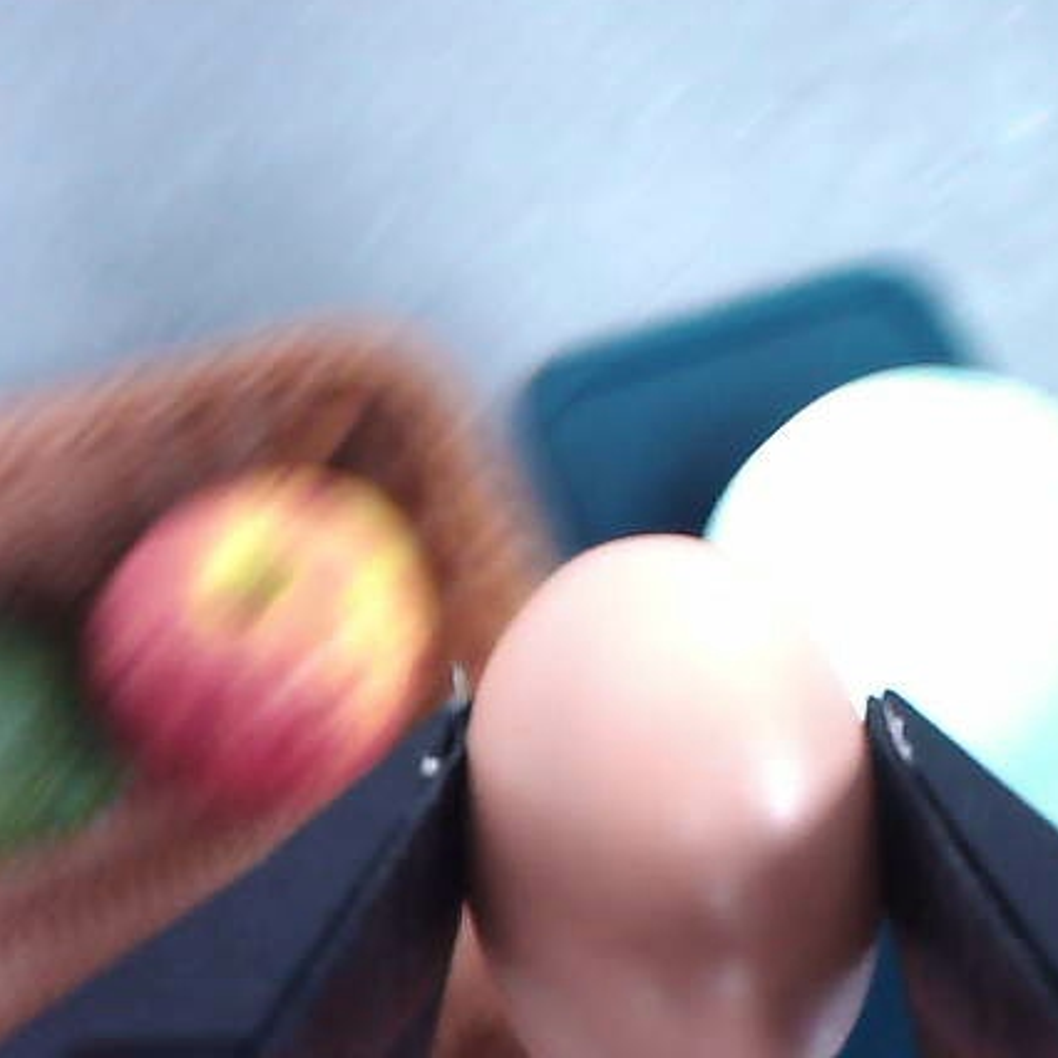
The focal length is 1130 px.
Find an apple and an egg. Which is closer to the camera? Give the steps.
Apple: pixel (262, 629), depth: about 24.7 cm
Egg: pixel (676, 872), depth: about 9.9 cm
Compare the depths: 9.9 < 24.7
Closer to the camera: egg
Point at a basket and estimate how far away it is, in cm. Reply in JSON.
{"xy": [13, 505], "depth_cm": 28.3}
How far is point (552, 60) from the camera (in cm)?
43.8
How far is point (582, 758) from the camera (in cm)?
10.3
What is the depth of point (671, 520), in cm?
36.5
